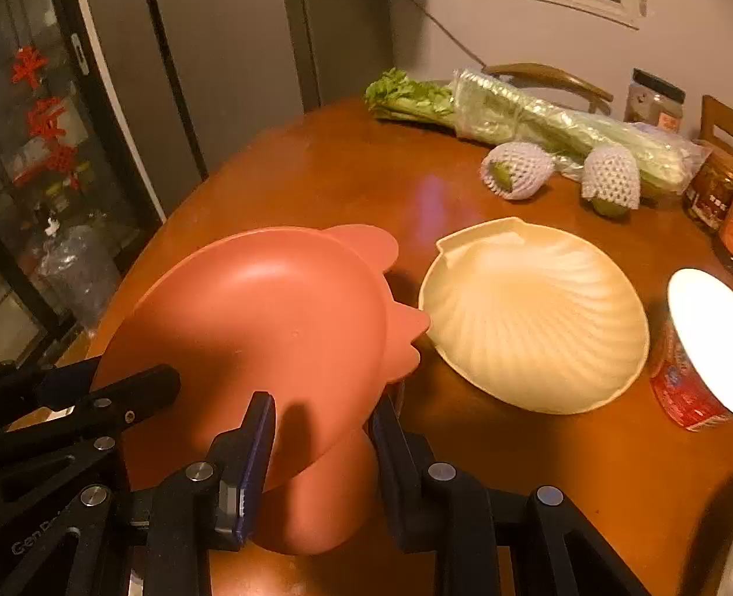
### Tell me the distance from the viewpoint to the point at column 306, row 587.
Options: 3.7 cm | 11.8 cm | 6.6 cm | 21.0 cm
11.8 cm

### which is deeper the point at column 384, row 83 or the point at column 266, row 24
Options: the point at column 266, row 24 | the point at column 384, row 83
the point at column 266, row 24

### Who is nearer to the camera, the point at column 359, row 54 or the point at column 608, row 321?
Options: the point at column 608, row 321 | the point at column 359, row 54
the point at column 608, row 321

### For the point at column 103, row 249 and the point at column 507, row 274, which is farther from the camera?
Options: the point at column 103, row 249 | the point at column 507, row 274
the point at column 103, row 249

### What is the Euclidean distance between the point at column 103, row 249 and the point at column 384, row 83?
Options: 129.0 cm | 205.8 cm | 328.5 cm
129.0 cm

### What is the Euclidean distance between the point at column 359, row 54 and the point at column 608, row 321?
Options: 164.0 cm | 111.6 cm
111.6 cm

